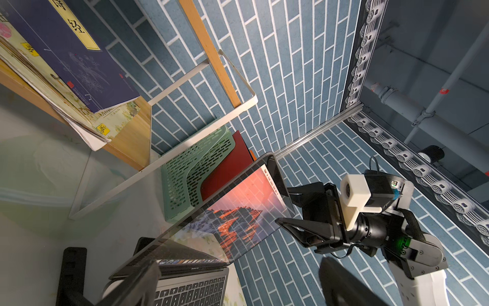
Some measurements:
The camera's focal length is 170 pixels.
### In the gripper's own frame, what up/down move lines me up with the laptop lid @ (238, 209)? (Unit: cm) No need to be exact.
down 7 cm

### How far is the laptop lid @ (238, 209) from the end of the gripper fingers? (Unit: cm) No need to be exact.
about 14 cm

